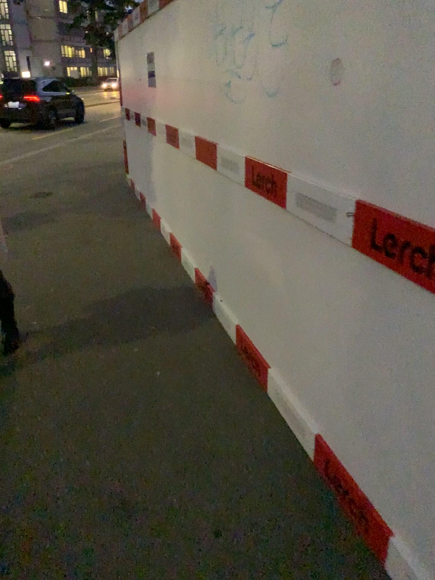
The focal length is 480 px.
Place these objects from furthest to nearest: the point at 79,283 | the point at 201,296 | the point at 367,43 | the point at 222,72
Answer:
the point at 79,283 → the point at 201,296 → the point at 222,72 → the point at 367,43

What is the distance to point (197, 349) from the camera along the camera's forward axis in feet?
9.36

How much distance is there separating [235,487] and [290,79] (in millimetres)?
1569

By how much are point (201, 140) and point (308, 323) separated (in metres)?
1.67

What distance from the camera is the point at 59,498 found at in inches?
73.0

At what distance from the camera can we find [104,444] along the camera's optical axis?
2123mm

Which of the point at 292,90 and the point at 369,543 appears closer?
the point at 369,543

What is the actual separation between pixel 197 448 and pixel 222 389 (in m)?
0.44

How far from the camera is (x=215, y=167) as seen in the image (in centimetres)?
288

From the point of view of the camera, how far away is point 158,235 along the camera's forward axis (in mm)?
4910

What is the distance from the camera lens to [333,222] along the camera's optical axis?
1592 millimetres

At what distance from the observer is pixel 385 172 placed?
1289 mm

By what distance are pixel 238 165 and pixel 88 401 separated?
142cm

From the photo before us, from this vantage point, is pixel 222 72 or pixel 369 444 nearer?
pixel 369 444

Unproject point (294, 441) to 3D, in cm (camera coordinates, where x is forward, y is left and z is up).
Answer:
(209, -34, -69)

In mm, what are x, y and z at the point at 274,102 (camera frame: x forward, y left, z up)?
(1933, -232, 731)

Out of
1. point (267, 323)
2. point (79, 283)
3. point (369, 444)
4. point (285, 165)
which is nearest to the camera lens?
point (369, 444)

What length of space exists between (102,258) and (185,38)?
6.59 ft

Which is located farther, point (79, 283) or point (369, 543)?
point (79, 283)

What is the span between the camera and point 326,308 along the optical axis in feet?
5.74

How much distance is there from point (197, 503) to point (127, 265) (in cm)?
266

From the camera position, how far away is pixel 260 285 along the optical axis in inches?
93.4

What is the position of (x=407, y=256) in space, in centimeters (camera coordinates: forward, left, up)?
(122, -49, 7)
